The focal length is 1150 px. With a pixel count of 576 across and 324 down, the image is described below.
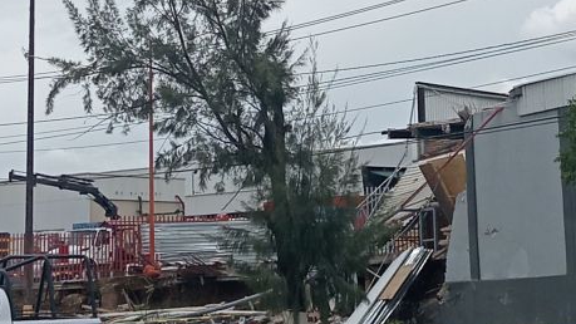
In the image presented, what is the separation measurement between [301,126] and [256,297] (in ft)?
12.7

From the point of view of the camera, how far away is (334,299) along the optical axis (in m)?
23.8

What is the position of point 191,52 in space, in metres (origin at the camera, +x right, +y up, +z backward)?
(-2.04, 2.32, -24.27)

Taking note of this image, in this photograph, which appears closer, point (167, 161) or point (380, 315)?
point (167, 161)

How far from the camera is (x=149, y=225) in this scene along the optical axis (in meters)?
40.4

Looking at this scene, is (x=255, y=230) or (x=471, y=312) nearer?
(x=255, y=230)

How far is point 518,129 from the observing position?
3094 centimetres

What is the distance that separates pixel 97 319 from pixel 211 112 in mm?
6140

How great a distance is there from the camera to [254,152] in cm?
2361

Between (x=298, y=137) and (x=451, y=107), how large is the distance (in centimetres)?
2126

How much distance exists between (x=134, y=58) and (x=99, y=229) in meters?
18.3

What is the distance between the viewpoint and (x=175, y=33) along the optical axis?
79.9 ft

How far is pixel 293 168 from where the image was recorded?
23.1 meters

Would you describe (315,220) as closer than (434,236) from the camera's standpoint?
Yes

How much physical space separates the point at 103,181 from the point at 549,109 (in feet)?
164

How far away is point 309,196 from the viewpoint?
2299 cm

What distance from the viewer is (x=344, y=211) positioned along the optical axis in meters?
23.3

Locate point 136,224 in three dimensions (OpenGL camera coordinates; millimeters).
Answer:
(-5420, -2217, -41197)

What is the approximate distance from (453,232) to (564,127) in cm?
584

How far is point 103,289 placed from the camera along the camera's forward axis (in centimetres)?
3896

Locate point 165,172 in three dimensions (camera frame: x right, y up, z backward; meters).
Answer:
(-2.66, -0.23, -24.91)
